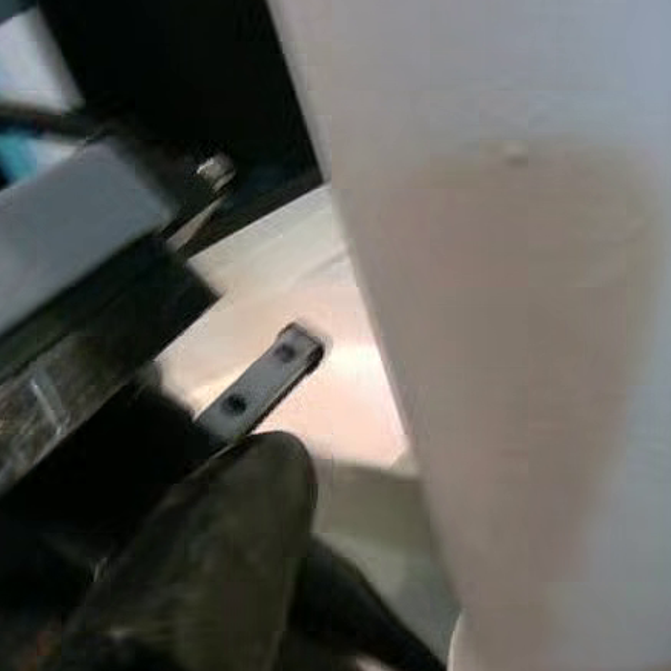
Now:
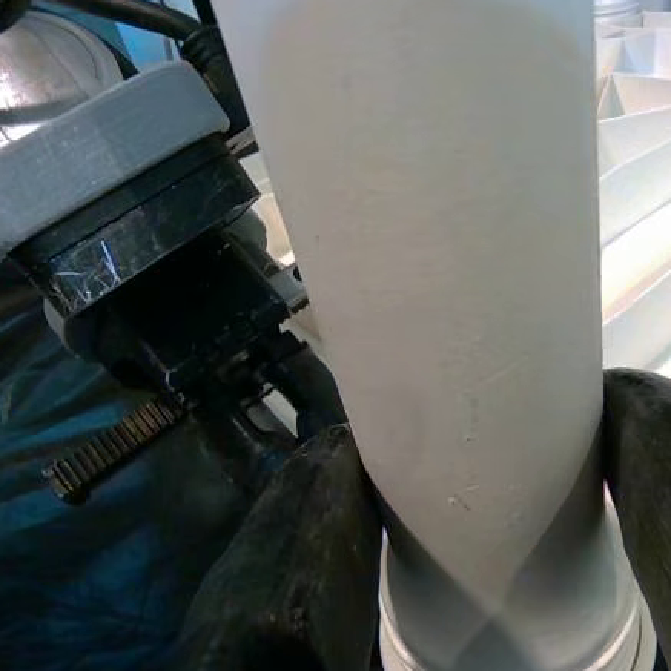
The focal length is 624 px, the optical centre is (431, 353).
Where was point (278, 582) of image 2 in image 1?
on the gripper
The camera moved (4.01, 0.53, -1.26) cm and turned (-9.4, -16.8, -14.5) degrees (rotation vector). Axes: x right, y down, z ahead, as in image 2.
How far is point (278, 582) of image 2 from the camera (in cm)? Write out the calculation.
Same point in image 1: it moves with the camera, so can't triangulate
Depth by eye ≈ 6.1 cm
